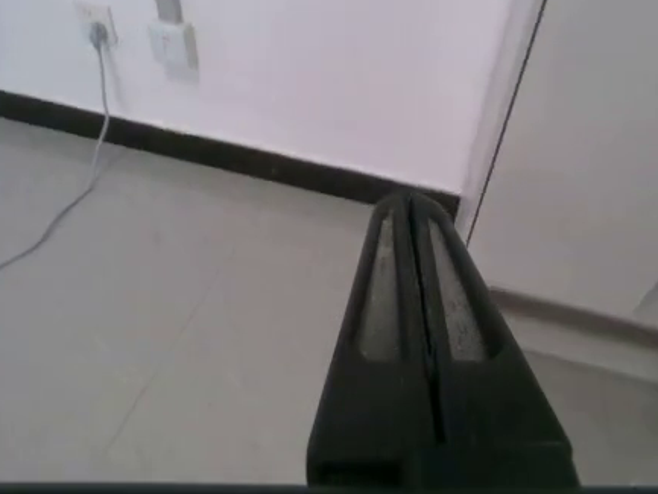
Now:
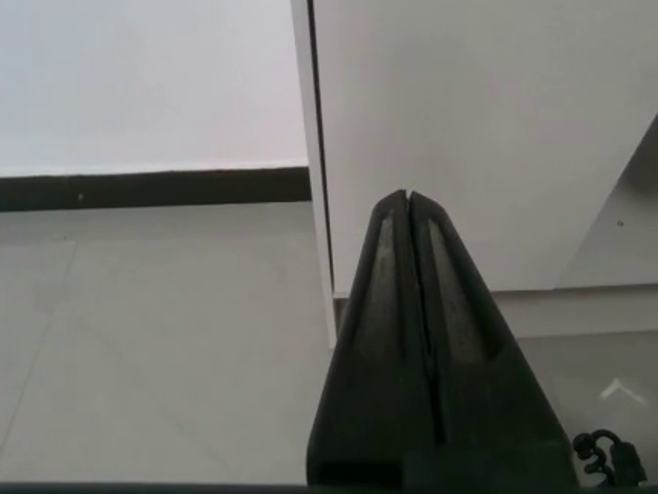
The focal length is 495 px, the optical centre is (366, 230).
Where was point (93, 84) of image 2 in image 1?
[323, 93]
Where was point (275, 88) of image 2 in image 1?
[448, 126]
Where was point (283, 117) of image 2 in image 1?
[446, 149]
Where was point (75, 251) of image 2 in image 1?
[264, 208]
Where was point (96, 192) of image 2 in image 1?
[289, 170]
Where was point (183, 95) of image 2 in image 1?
[381, 115]
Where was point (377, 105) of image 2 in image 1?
[546, 145]
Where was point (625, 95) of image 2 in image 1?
out of view
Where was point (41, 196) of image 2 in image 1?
[250, 163]
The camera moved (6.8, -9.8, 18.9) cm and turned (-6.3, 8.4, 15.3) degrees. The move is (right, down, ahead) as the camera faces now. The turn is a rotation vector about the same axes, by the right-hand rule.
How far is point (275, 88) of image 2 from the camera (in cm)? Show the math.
Same point in image 1: (448, 126)
Lens distortion: small
Without the rotation = (448, 126) rotated by (6.3, -8.4, -15.3) degrees = (339, 61)
Parallax in x = 339 - 275 = 64 px
Pixels from centre = 339 - 366 = -27 px
Depth = (focal length × move right - pixels from centre × move ahead) / parallax = (495 × 6.8 - (-27) × 18.9) / 64 = (3366 - (-510.3)) / 64 = 3876.3 / 64 = 60.6 cm
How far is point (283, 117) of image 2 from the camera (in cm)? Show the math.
Same point in image 1: (446, 149)
Lens distortion: small
Without the rotation = (446, 149) rotated by (6.3, -8.4, -15.3) degrees = (343, 84)
Parallax in x = 343 - 283 = 60 px
Pixels from centre = 343 - 366 = -23 px
Depth = (focal length × move right - pixels from centre × move ahead) / parallax = (495 × 6.8 - (-23) × 18.9) / 60 = (3366 - (-434.7)) / 60 = 3800.7 / 60 = 63.3 cm
